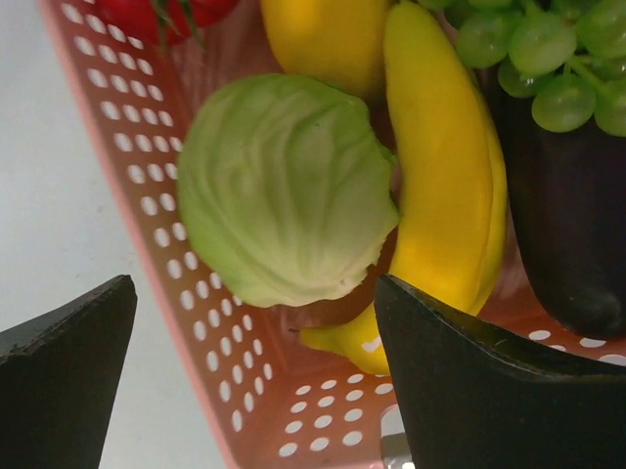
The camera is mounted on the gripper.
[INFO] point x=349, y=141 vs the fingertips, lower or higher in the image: Higher
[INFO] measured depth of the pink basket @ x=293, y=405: 21.3 cm
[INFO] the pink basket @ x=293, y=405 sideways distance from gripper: Right 2.0 cm
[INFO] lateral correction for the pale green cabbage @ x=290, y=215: Right
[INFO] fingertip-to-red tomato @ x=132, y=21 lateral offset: Left 5.7 cm
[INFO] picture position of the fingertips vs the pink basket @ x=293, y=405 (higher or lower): Higher
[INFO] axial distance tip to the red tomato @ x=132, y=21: 11.8 cm
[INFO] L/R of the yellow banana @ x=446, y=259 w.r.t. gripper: Right
